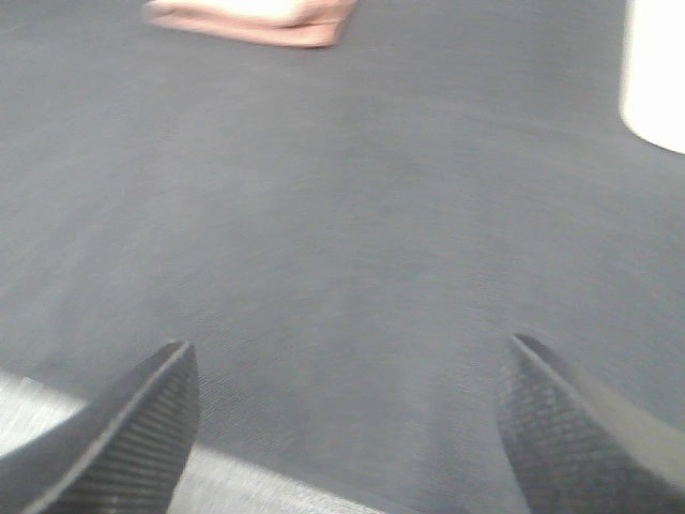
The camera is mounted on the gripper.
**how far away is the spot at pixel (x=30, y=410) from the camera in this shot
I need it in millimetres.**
330

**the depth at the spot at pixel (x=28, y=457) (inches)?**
2.9

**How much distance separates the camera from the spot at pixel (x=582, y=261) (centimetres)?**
36.1

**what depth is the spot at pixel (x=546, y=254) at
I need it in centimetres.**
36.5

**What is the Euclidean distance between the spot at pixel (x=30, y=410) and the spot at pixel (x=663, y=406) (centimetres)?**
37.7

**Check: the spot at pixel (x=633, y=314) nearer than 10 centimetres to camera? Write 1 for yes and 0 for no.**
0

